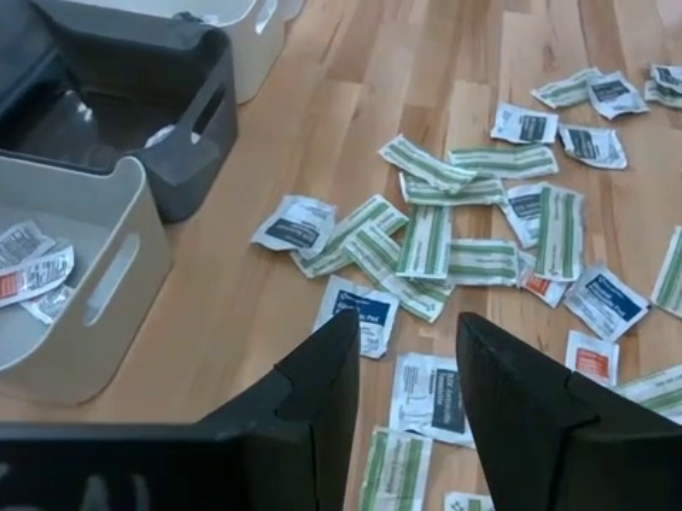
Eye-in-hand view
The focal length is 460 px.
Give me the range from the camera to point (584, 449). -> It's 0.054 m away.
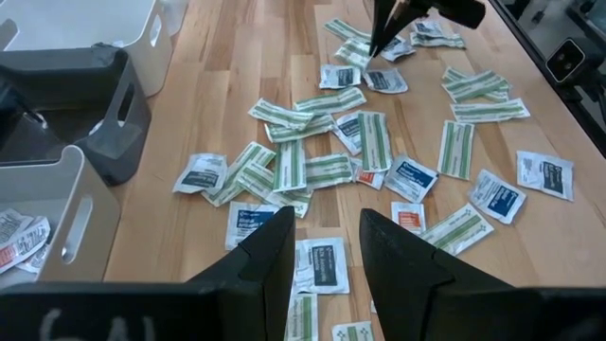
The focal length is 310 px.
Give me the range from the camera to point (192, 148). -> It's 0.359 m away.
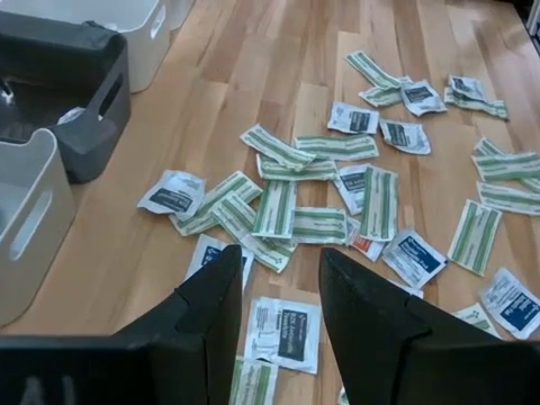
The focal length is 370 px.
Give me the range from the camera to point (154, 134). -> It's 0.384 m away.
